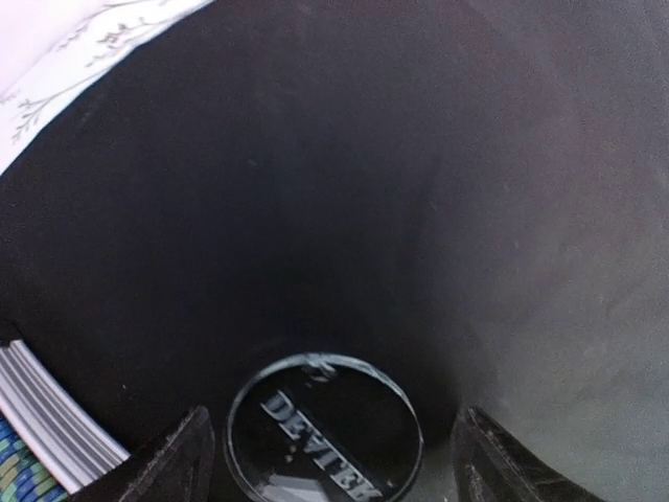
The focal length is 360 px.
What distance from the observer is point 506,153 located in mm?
98

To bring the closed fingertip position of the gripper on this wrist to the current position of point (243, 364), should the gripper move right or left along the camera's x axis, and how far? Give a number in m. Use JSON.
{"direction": "left", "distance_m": 0.027}

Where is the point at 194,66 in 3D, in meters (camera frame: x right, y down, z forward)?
(-0.048, -0.063, 0.108)

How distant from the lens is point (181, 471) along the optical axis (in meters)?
0.07

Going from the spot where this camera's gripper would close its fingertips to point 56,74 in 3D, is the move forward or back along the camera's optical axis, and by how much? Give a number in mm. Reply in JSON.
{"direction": "forward", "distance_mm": 23}

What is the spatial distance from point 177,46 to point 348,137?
0.07 meters

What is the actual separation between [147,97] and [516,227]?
132 mm

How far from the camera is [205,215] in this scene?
10.5cm

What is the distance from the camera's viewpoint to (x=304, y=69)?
0.343 feet

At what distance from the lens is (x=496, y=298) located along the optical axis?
97 millimetres

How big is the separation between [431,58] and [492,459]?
115 mm

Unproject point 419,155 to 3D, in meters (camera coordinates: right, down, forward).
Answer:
(0.026, -0.027, 0.100)

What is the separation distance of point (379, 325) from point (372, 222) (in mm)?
30

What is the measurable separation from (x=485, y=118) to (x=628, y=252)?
0.07m

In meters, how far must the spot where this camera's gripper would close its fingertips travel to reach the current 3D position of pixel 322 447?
0.008

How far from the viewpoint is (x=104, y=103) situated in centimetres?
11.2

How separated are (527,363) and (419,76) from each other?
0.313ft

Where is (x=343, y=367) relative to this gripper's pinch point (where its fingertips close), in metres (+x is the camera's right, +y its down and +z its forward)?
(0.003, -0.018, 0.002)

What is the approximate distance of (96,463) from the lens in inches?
3.25

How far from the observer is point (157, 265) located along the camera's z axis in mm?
106

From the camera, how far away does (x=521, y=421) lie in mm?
94

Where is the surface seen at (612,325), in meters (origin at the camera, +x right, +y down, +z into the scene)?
(0.094, 0.027, 0.092)
